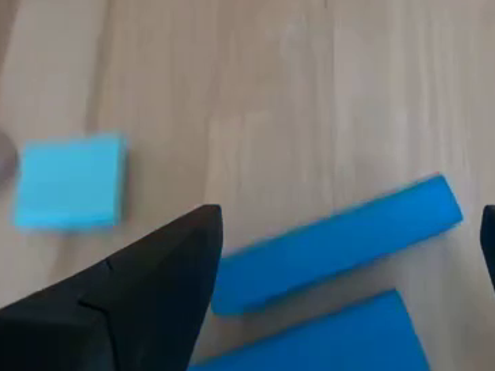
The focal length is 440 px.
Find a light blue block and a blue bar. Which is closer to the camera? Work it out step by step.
Light blue block: at (71, 170), depth ≈ 14.7 cm
Blue bar: at (352, 349), depth ≈ 12.4 cm
Depths: 12.4 < 14.7
Closer: blue bar
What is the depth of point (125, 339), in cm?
6.2
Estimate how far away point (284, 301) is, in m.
0.143
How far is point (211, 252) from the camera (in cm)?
9.5
